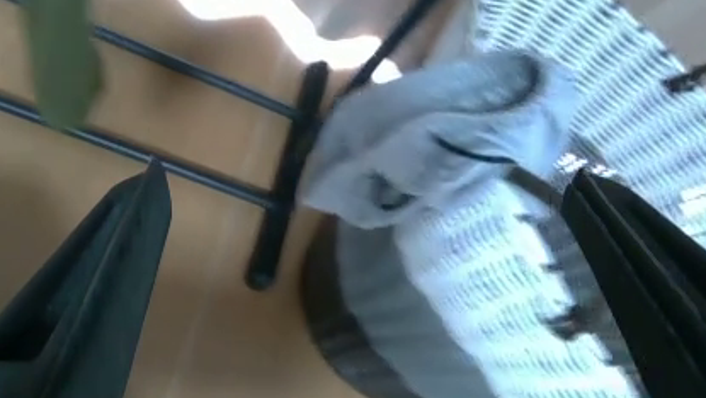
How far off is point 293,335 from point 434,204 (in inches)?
16.77

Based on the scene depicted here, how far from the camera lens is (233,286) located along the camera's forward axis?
76.9 cm

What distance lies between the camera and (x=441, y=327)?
21.10 inches

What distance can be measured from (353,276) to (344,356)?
0.153 meters

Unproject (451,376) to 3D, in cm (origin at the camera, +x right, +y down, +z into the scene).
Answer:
(10.3, 18.6, 57.8)

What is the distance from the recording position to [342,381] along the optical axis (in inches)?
31.29

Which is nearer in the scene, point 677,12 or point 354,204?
point 354,204

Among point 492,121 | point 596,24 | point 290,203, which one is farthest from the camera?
point 290,203

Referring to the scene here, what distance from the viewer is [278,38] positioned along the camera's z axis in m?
0.912

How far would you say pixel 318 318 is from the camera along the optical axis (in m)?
0.761

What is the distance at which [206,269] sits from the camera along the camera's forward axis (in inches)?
29.87

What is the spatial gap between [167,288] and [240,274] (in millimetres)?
102

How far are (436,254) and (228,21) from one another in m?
0.585

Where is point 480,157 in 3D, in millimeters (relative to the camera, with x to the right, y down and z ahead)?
(89, -29, 392)

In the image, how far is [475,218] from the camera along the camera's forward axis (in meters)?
0.436

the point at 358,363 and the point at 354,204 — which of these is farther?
the point at 358,363

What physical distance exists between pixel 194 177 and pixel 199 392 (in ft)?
0.963

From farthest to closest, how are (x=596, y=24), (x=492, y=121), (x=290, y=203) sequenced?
(x=290, y=203)
(x=596, y=24)
(x=492, y=121)

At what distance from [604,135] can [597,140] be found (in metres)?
0.010

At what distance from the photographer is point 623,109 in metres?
0.671

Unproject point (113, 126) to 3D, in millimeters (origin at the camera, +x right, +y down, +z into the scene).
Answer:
(-334, -100, 759)

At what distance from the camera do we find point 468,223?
1.450 feet

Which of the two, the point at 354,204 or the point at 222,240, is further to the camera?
the point at 222,240
